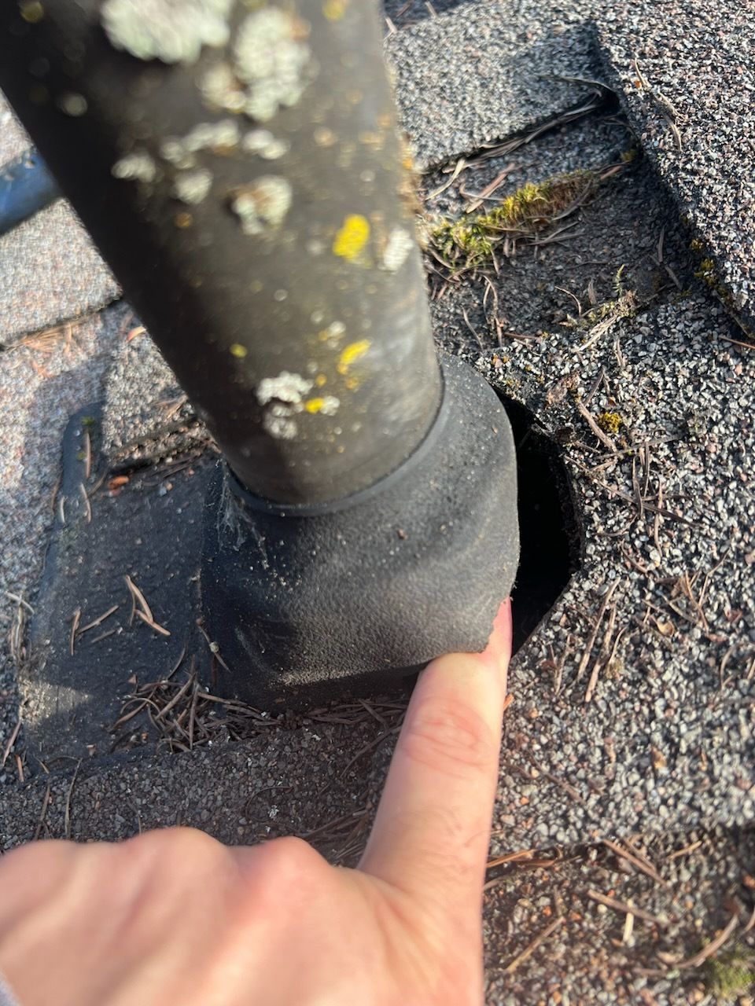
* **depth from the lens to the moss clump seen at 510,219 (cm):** 26.5
